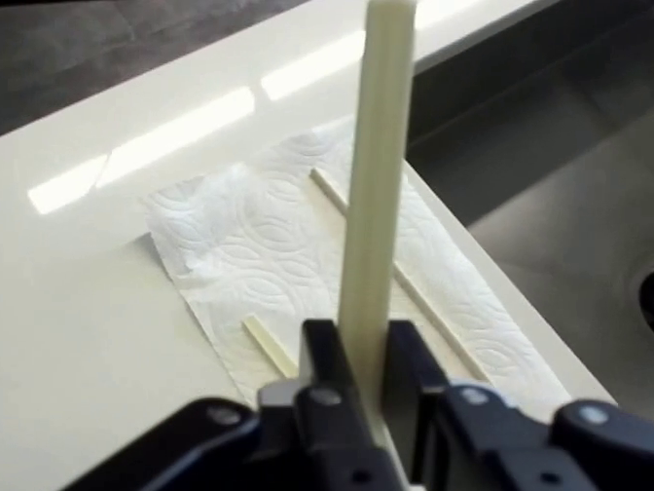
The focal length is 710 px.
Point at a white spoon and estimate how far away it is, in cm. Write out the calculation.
Position in the image: (375, 191)
Opposite edges: (345, 217), (397, 221)
Apparent size = sqrt((397 - 345)^2 + (221 - 217)^2) = 52 px
True size ≈ 1.1 cm
Depth = focal length * true size / apparent size = 710 * 1.1 / 52 = 15.0 cm
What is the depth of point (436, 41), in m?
0.540
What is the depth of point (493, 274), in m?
0.464
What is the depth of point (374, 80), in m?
0.148
